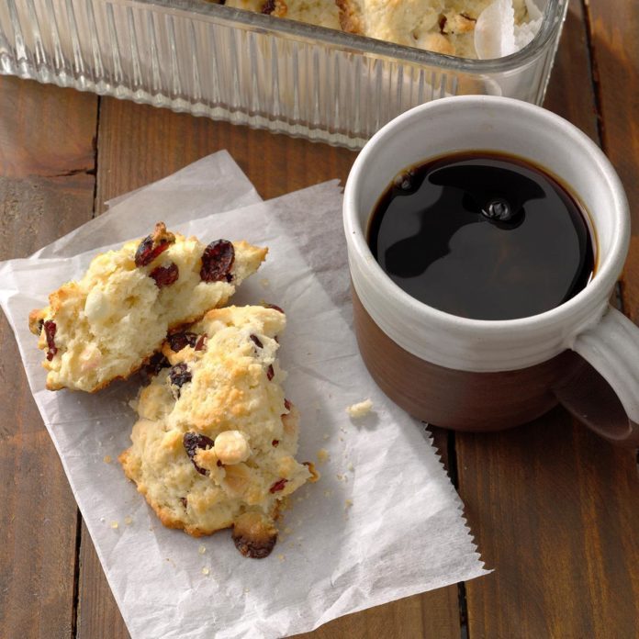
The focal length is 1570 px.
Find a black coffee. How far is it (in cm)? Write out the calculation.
Pixel: (482, 236)
Edges: (372, 218), (594, 258)
Span in pixels = √((594 − 372)² + (258 − 218)²) = 226 px
True span ≈ 7.3 cm
Distance from the camera = focal length × true span / span in pixels = 1570 × 7.3 / 226 = 50.7 cm
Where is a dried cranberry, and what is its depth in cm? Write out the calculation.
Pixel: (195, 446)
Edges: (194, 432), (200, 474)
Span in pixels = √((200 − 194)² + (474 − 432)²) = 42 px
True span ≈ 1.4 cm
Distance from the camera = focal length × true span / span in pixels = 1570 × 1.4 / 42 = 52.3 cm
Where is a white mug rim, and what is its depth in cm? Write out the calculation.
Pixel: (473, 324)
Edges: (346, 197), (627, 247)
Span in pixels = √((627 − 346)² + (247 − 197)²) = 285 px
True span ≈ 8.8 cm
Distance from the camera = focal length × true span / span in pixels = 1570 × 8.8 / 285 = 48.5 cm
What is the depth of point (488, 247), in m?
0.50
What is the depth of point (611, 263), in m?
0.48
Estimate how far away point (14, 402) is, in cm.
55.5
